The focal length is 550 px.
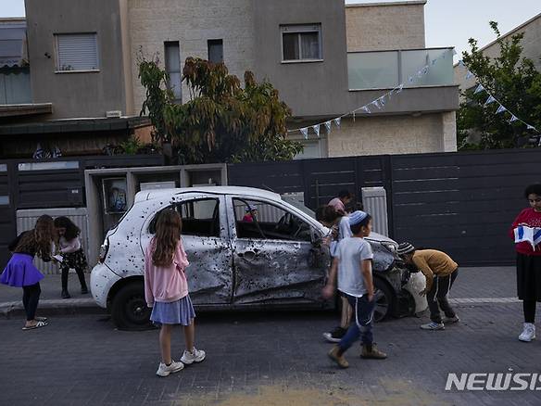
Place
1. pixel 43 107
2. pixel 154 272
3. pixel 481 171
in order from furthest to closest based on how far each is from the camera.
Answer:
pixel 43 107
pixel 481 171
pixel 154 272

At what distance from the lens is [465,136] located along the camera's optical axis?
23.2m

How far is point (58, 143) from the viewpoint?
13949mm

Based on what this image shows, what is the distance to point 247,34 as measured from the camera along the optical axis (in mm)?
16809

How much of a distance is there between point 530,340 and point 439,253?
55.0 inches

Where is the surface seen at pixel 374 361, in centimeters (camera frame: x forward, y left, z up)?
(573, -109, -165)

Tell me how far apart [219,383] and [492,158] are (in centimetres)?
808

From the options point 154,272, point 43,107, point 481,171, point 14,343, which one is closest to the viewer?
point 154,272

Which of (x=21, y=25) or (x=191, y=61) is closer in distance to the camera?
(x=191, y=61)

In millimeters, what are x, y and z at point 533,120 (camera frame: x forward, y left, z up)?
(16665, -7942, 2508)

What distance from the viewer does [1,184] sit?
1120 centimetres

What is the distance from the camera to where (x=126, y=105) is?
15.7 metres

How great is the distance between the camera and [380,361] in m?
5.73

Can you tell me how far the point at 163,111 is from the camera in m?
10.8

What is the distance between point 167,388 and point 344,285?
6.55 ft

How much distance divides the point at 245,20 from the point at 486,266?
403 inches

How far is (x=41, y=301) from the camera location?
8.68 m

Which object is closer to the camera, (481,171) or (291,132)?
(481,171)

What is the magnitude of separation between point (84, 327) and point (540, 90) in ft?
47.5

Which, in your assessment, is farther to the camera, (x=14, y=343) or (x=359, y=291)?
(x=14, y=343)

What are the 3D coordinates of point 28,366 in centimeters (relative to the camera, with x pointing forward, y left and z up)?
(585, 258, -174)

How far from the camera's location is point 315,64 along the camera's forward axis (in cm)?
1600

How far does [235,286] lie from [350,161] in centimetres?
483
